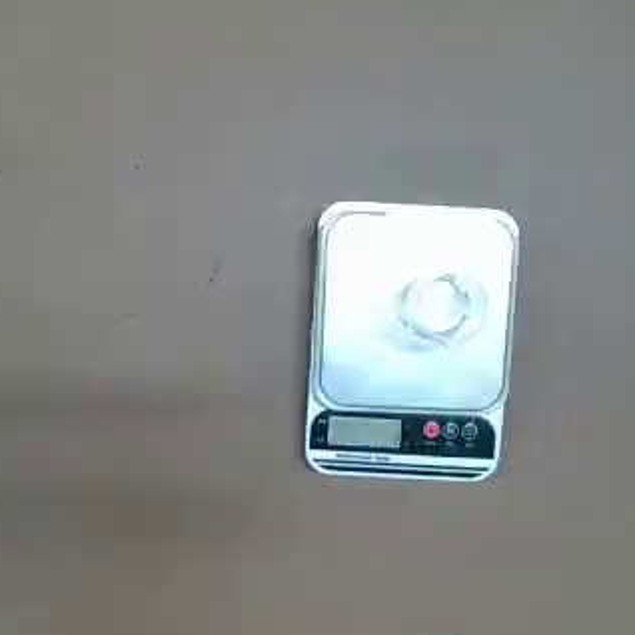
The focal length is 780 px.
Edge to edge, how wide is the scale? about 14.4 centimeters
